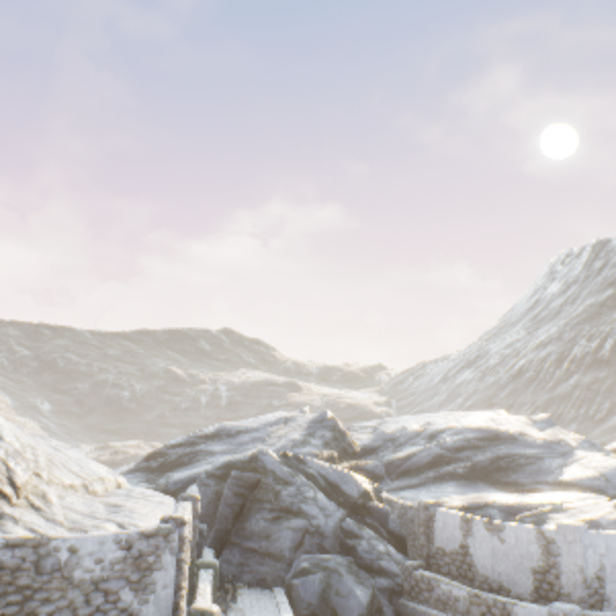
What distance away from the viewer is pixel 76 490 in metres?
26.7

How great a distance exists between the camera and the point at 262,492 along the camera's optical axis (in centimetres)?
2693

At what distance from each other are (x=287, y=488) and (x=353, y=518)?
286cm

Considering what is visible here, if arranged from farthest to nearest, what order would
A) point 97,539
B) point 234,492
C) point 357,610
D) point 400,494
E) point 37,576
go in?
1. point 400,494
2. point 234,492
3. point 357,610
4. point 97,539
5. point 37,576

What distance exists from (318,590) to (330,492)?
4635mm

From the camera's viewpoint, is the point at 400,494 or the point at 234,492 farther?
the point at 400,494

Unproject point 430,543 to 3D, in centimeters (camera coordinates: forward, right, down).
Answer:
(2455, 437, 845)

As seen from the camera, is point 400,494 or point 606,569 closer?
point 606,569

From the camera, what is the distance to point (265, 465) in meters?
27.4

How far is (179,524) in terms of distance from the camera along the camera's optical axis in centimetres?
1693

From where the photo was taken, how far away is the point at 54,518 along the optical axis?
20.8 m

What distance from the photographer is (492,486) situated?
109 ft

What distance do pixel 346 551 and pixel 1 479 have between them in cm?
1244

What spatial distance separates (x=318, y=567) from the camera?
23852mm

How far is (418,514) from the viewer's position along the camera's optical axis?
25131 mm

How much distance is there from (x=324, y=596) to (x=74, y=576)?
1070cm

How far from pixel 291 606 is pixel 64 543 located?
431 inches

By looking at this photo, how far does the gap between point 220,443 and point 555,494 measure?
16.6m

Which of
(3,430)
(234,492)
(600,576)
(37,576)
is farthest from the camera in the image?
(234,492)

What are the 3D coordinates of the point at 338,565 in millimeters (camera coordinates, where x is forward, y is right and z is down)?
(23933, 1024, 9041)

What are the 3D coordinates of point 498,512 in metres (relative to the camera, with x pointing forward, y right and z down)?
(28.79, 7.98, 8.62)

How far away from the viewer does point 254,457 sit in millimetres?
28078

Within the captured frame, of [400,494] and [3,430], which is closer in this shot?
[3,430]
